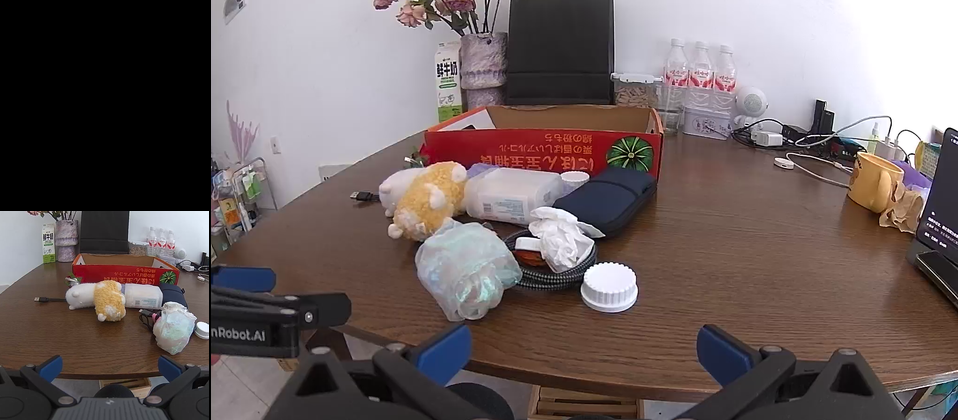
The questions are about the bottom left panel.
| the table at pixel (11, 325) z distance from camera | 0.27 metres. |
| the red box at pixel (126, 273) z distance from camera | 0.42 metres. |
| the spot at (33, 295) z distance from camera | 0.40 metres. |
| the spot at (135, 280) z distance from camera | 0.43 metres. |
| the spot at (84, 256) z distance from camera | 0.60 metres. |
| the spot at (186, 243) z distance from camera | 0.81 metres. |
